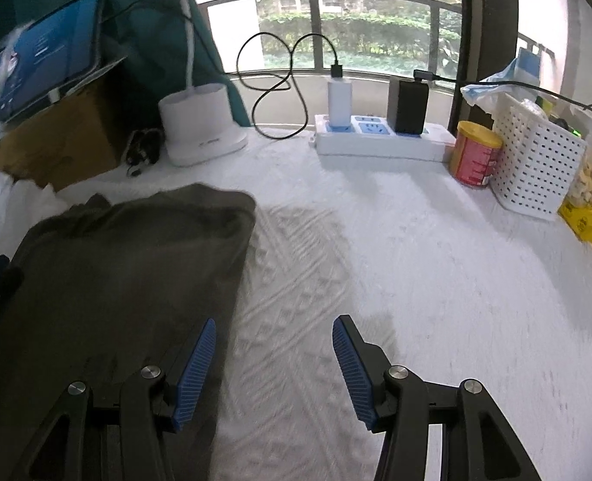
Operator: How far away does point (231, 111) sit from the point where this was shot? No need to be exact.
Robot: 0.32 m.
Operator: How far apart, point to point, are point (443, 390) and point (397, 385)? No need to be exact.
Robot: 0.02 m.
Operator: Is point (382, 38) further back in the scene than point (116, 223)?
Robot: Yes.
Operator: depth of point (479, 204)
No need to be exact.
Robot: 0.21 m.
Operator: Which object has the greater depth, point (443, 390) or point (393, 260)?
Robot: Point (393, 260).
